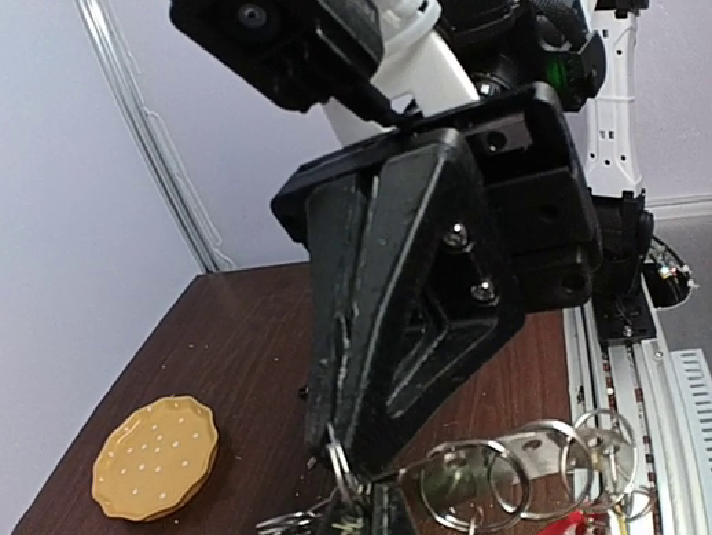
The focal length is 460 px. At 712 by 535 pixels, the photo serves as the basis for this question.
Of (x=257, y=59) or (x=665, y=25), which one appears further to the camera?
(x=665, y=25)

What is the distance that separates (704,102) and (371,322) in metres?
0.727

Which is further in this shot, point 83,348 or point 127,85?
point 127,85

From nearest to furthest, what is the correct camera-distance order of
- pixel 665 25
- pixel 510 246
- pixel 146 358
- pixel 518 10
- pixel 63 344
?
1. pixel 510 246
2. pixel 518 10
3. pixel 665 25
4. pixel 63 344
5. pixel 146 358

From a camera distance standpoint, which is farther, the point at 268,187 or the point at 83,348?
the point at 268,187

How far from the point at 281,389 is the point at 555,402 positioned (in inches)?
13.29

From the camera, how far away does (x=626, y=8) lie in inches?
13.41

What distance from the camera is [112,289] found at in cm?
74.2

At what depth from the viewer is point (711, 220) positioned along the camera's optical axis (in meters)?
0.562

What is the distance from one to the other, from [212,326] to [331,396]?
706 millimetres

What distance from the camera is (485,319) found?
0.129 metres

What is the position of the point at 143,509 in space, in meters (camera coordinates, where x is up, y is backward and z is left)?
(-0.282, -0.453, 0.250)

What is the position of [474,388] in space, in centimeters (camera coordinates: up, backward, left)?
(-13.3, -48.6, -13.1)

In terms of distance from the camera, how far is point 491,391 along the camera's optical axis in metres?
0.475

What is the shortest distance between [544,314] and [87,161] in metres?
0.772

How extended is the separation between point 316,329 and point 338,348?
0.040 feet

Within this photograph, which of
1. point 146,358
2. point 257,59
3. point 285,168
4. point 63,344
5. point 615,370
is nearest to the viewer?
point 257,59

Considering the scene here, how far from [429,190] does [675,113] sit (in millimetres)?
682

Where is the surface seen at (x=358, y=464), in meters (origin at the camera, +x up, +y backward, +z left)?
(-0.041, -0.091, 0.000)

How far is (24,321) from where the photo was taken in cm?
57.4

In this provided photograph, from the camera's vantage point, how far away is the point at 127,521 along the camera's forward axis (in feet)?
1.492

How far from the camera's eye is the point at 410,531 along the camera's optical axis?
0.243 ft

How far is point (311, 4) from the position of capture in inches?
3.57
